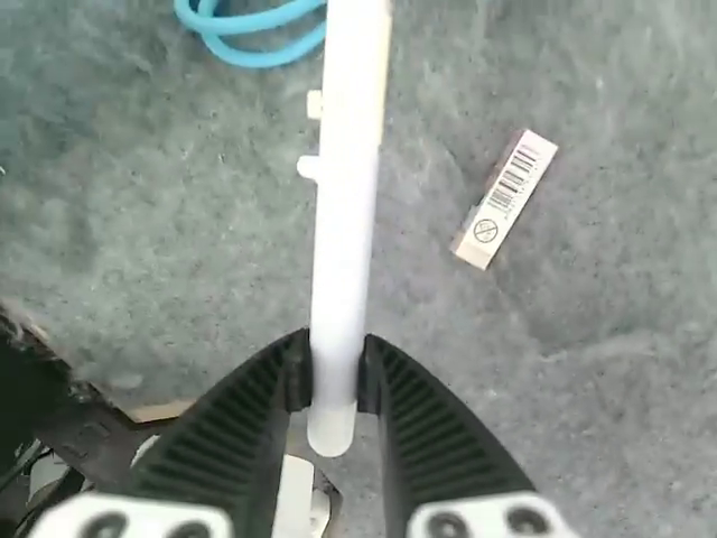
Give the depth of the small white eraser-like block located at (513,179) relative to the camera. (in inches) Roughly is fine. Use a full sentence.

The small white eraser-like block located at (513,179) lies at roughly 8 in from the camera.

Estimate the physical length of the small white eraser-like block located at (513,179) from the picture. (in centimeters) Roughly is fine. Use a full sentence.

The overall length of the small white eraser-like block located at (513,179) works out to 6 cm.

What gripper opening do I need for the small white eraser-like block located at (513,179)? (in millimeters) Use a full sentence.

To grasp the small white eraser-like block located at (513,179), the gripper must open about 16 mm.

